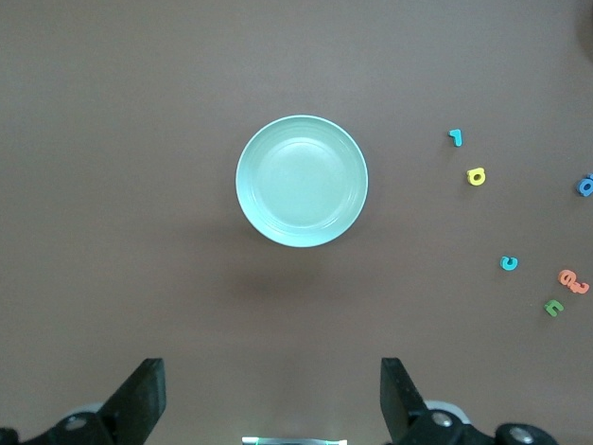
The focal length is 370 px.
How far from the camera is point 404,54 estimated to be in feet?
1.75

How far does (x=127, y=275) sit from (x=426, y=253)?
0.49m

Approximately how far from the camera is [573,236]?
590 millimetres

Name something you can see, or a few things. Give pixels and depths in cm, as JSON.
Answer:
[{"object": "green plate", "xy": [303, 181], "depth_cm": 56.9}]

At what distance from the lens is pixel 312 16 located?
523mm

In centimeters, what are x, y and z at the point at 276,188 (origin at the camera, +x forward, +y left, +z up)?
(57.1, 3.1, 5.2)

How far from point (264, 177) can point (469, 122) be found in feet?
1.06

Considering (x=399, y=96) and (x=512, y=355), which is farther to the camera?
(x=512, y=355)

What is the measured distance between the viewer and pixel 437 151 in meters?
0.56

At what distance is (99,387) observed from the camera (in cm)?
64.6

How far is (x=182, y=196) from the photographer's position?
1.890ft

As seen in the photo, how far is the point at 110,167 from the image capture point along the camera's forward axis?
56.7 cm

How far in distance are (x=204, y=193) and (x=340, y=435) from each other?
0.50m

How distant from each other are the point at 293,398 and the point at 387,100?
0.53 meters

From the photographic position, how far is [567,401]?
2.145 ft

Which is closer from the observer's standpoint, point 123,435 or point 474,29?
point 123,435

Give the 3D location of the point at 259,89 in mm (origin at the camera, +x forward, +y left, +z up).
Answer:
(544, 55, 197)

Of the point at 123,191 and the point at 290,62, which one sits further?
the point at 123,191
